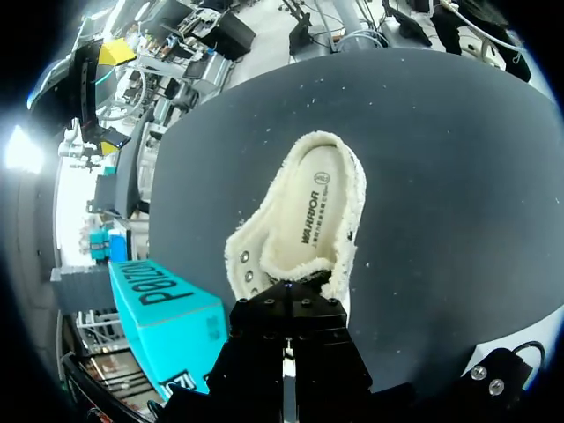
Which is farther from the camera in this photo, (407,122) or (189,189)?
(189,189)

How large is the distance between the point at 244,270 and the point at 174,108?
3213 millimetres

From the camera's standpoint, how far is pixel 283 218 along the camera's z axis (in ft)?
0.532

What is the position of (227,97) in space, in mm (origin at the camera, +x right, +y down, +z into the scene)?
(-120, -240, 306)

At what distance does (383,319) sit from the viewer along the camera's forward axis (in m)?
0.158

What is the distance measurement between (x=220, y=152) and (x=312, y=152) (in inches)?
7.66

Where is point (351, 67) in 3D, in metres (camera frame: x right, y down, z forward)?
(0.087, -0.203, 0.182)

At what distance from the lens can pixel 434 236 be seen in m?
0.139

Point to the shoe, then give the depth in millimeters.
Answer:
(304, 220), 162 millimeters

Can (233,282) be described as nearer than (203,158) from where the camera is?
Yes

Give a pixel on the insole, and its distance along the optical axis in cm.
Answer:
(313, 204), 16.7 cm

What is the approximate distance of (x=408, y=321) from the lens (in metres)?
0.143

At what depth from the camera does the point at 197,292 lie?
0.965 feet

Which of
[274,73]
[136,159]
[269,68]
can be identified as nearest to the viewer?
[274,73]

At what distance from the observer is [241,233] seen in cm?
13.8

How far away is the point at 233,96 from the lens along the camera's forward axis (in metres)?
0.296

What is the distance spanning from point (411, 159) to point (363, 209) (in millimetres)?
75

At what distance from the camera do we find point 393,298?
0.510 ft

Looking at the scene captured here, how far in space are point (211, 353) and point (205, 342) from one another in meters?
0.029
